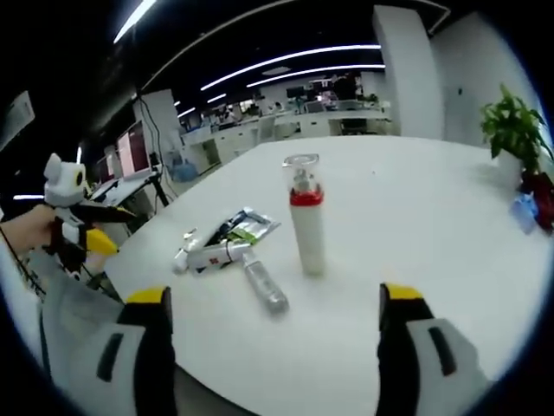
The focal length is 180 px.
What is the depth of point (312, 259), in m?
0.236
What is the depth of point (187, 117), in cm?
465.7
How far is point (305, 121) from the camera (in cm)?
218.0
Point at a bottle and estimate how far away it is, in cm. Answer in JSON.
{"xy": [300, 166], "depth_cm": 18.3}
